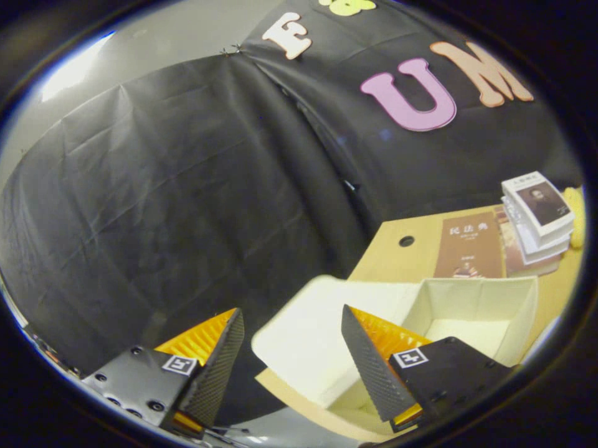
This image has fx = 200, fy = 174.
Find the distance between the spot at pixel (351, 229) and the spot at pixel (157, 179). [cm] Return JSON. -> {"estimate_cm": 85}
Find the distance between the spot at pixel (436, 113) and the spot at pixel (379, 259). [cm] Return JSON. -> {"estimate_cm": 66}
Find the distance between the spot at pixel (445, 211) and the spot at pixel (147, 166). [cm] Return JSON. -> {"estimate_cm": 121}
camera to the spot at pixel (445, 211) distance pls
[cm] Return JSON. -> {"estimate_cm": 70}
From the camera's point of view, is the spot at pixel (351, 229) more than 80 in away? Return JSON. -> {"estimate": false}
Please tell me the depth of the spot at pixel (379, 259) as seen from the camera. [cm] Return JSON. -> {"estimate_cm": 64}
